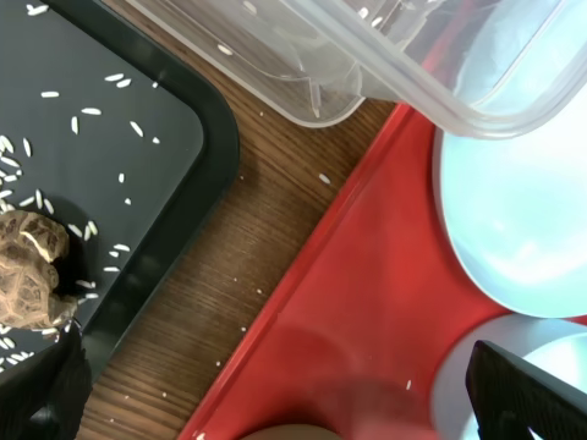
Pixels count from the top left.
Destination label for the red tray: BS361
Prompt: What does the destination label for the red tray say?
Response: The label for the red tray says BS361.

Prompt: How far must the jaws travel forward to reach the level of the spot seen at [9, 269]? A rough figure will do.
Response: 5 cm

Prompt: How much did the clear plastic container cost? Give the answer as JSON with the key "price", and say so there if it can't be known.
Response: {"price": "can't tell from the photo"}

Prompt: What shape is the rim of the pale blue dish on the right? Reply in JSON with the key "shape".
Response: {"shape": "round"}

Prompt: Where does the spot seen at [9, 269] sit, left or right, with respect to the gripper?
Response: left

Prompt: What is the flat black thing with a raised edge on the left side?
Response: A black tray

